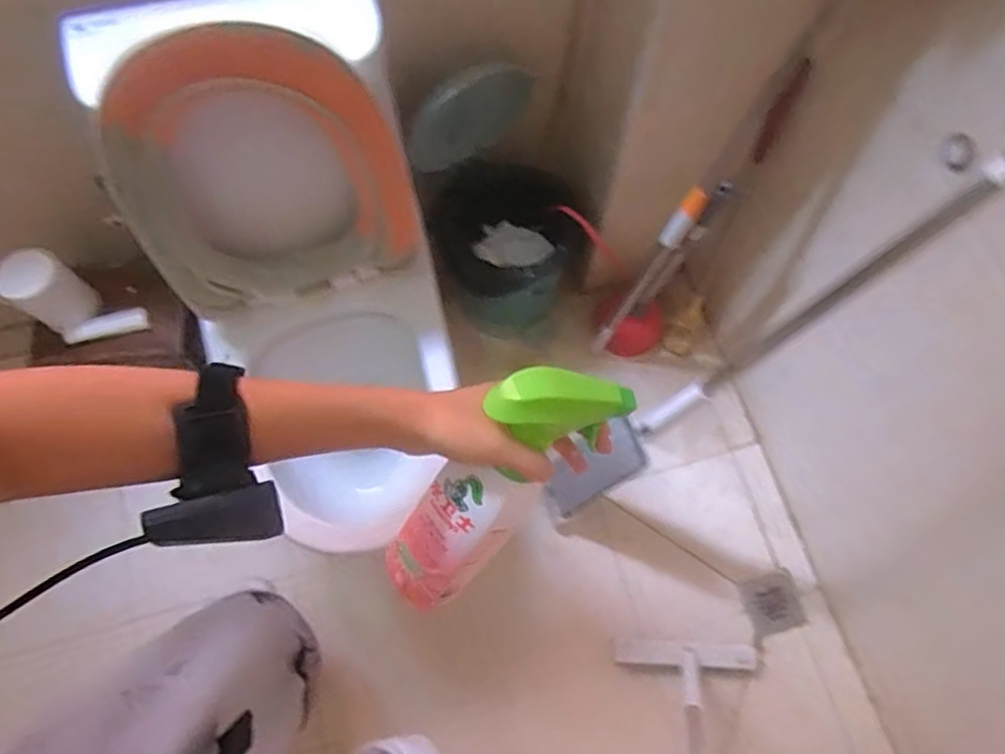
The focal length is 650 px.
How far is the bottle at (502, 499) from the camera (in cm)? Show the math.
Opposite edges: (605, 380), (398, 594)
True size ≈ 20.7 cm
Apparent size = sqrt((605 - 398)^2 + (594 - 380)^2) = 298 px
Distance from the camera = focal length * true size / apparent size = 650 * 20.7 / 298 = 45.2 cm
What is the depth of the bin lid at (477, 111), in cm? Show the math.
Opposite edges: (406, 147), (533, 76)
True size ≈ 24.4 cm
Apparent size = sqrt((533 - 406)^2 + (147 - 76)^2) = 145 px
Distance from the camera = focal length * true size / apparent size = 650 * 24.4 / 145 = 109.4 cm
